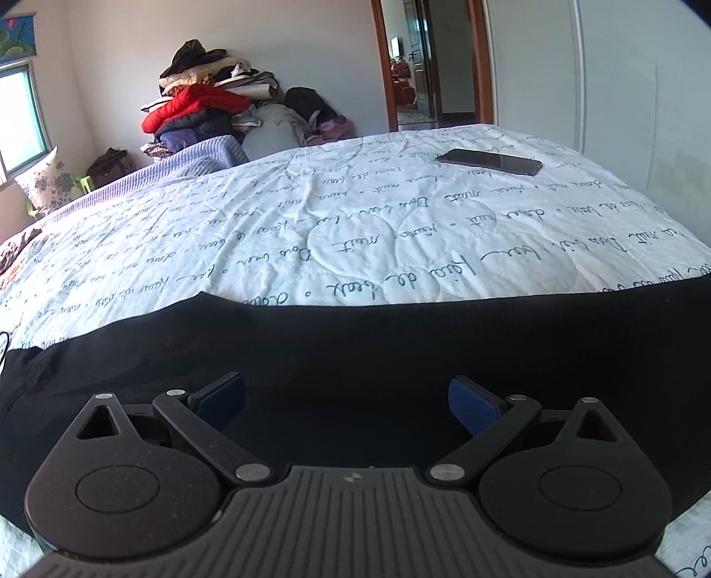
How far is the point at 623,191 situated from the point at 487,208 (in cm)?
21.5

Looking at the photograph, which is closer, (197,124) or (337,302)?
(337,302)

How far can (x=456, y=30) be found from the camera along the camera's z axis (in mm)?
2732

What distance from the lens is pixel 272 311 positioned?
0.23m

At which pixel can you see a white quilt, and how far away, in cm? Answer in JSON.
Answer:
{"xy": [356, 222], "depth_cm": 33.4}

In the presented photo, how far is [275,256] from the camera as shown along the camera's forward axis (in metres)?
0.30

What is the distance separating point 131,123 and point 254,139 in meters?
1.40

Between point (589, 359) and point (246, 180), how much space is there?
0.56 m

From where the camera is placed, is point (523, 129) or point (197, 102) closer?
point (523, 129)

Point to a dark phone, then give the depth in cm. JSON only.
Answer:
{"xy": [489, 161], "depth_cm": 43.1}

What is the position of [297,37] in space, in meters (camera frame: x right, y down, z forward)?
(-0.397, -1.908, 1.860)

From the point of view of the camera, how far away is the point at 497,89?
1178mm

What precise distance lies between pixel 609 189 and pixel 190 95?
1.99 metres

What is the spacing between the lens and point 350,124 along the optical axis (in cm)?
227.5

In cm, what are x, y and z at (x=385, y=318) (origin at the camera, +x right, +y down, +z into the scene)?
(2.1, 1.3, 20.3)

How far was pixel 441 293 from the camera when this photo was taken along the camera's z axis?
0.751ft

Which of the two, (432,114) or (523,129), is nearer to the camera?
(523,129)

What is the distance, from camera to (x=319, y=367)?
0.591 feet

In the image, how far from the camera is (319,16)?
1.77 metres
